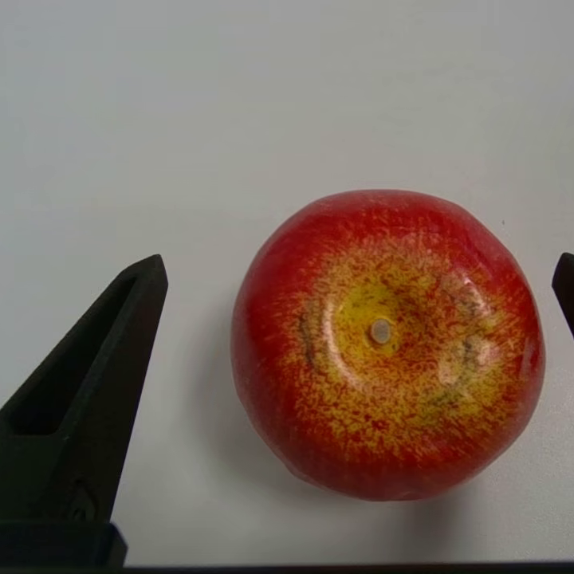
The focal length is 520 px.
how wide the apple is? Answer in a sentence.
That'd be about 6.5 cm.
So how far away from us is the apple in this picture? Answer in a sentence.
The apple sits about 10.1 cm away.
